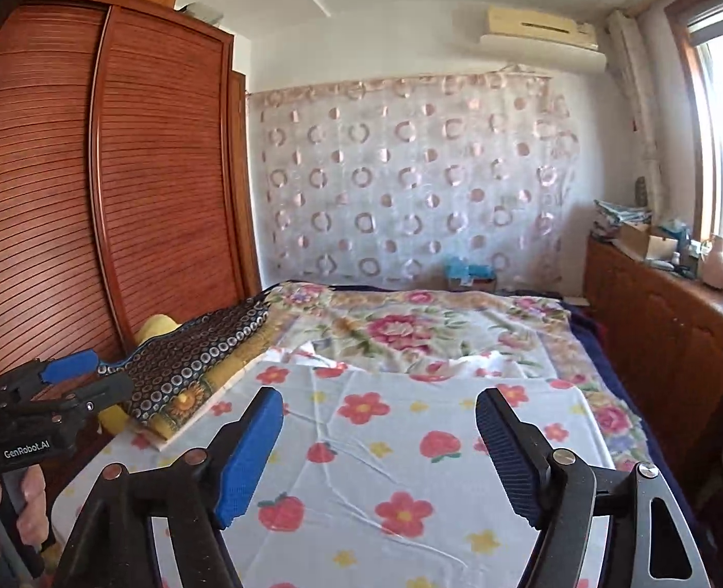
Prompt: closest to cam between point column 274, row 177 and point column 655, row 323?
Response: point column 655, row 323

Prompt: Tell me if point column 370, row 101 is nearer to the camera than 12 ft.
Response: yes

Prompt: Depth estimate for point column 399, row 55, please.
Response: 5.7 ft

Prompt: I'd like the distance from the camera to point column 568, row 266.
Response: 6.2 ft

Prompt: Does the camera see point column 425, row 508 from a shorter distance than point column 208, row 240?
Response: yes

